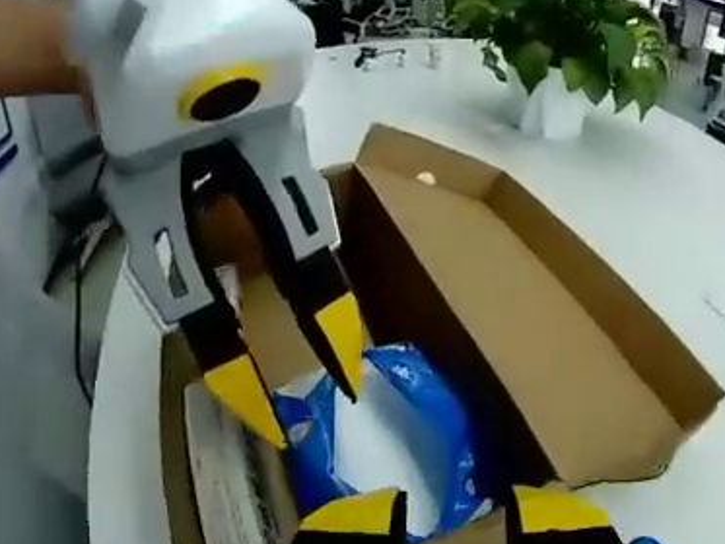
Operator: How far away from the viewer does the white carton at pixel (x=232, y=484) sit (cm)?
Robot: The camera is 16.4 centimetres from the white carton at pixel (x=232, y=484).
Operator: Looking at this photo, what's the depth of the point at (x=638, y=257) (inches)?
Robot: About 14.0 inches.
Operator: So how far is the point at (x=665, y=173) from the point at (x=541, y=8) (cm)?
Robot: Close to 33.0 centimetres.
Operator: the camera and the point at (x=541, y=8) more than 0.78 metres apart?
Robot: no
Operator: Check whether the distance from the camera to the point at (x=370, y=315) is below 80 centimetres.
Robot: yes
